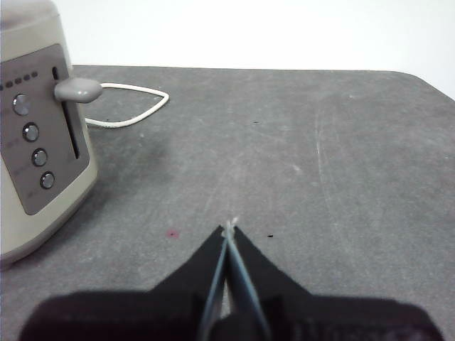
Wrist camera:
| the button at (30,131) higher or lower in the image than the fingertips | higher |
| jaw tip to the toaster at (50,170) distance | 18 cm |
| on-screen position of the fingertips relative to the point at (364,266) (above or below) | above |
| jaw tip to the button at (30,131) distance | 18 cm |
